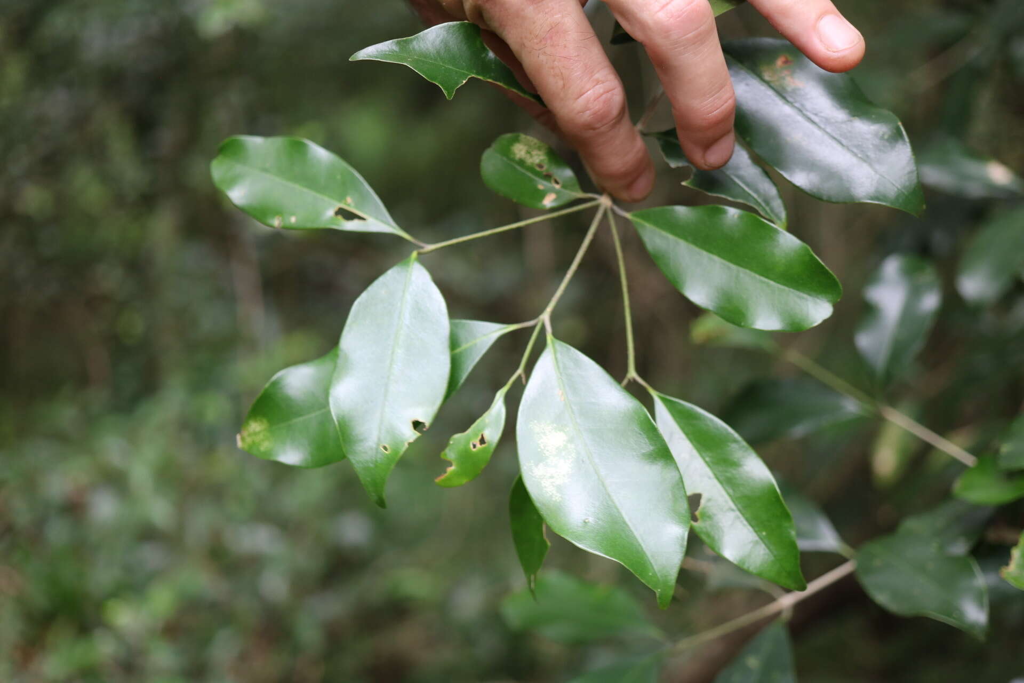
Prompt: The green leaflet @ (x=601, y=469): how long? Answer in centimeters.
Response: 8.7 cm

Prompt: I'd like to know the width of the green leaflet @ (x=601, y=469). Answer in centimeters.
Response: 4.6 cm

